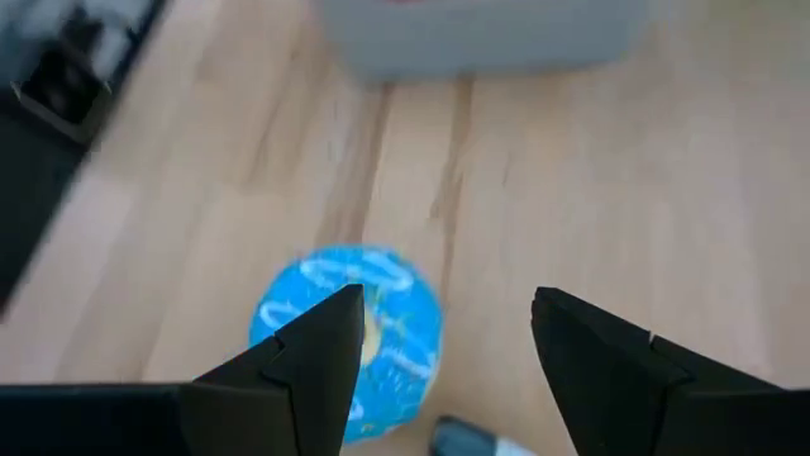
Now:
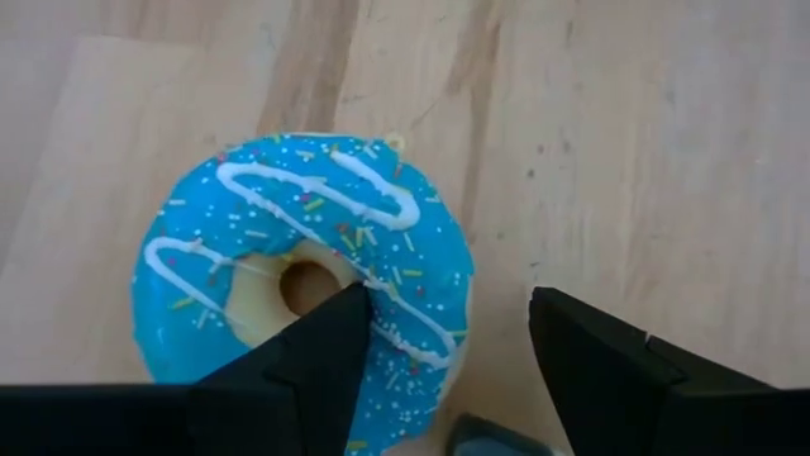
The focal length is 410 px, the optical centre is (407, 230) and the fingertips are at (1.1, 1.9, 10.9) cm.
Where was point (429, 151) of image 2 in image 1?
[421, 251]
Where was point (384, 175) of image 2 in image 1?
[390, 266]
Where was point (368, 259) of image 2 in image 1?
[383, 306]
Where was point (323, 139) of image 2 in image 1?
[357, 247]
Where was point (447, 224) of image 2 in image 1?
[425, 292]
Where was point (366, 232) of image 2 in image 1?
[380, 296]
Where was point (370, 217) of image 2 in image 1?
[383, 284]
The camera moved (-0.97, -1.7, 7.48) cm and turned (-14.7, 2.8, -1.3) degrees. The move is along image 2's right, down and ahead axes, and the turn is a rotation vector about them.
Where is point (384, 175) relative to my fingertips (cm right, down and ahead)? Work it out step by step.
Match in image 1: (390, 266)
Lens distortion: small, but the shift is too small to rely on once the turn is undone
Depth by eye ≈ 9.3 cm
Right of the camera = (x - centre x) * depth / focal length = (384 - 407) * 9.3 / 410 = -0.5 cm
Down from the camera = (y - centre y) * depth / focal length = (175 - 230) * 9.3 / 410 = -1.2 cm
From the fingertips = (right, down, depth) - fingertips = (-0.5, -1.2, 9.3) - (1.1, 1.9, 10.9) = (-1.6, -3.1, -1.6) cm
Between the fingers? no
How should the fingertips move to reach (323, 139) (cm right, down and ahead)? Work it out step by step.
Match in image 1: (357, 247)
Lens distortion: small
Without the rotation = (357, 247) rotated by (14.7, -2.8, 1.3) degrees = (336, 139)
Shift in x = 336 - 323 = 13 px
Pixels from centre = 336 - 407 = -71 px
Depth = (focal length * move right - pixels from centre * move ahead) / shift = (410 * (-0.97) - (-71) * 7.48) / 13 = (-397.7 - (-531.08)) / 13 = 133.38 / 13 = 10.3 cm
Right of the camera = (x - centre x) * depth / focal length = (323 - 407) * 10.3 / 410 = -2.1 cm
Down from the camera = (y - centre y) * depth / focal length = (139 - 230) * 10.3 / 410 = -2.3 cm
From the fingertips = (right, down, depth) - fingertips = (-2.1, -2.3, 10.3) - (1.1, 1.9, 10.9) = (-3.2, -4.2, -0.6) cm
Between the fingers? no
